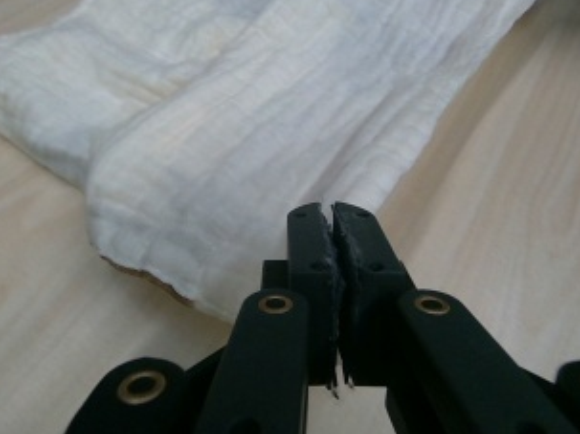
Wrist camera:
**What's the 3D distance the point at column 111, row 79 to the cloth at column 268, row 106? In centimetres, please. A rough figure will do. Number only.**
8

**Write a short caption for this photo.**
Robot gripper near white fabric

**From this vantage point, how far off is the point at column 111, row 79? In centimetres, please. A rough figure will do. Number only.**
20

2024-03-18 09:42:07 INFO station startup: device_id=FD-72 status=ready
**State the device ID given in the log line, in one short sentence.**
The device ID is FD-72.

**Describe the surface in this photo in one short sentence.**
It is a pale surface with a light wood grain.

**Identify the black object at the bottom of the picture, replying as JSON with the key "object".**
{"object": "gripper"}

**Identify whichever of the point at column 487, row 176 and the point at column 538, row 410 lies farther from the camera.**
point at column 487, row 176

**Who is nearer to the camera, the point at column 29, row 354 or the point at column 401, row 75?**
point at column 29, row 354

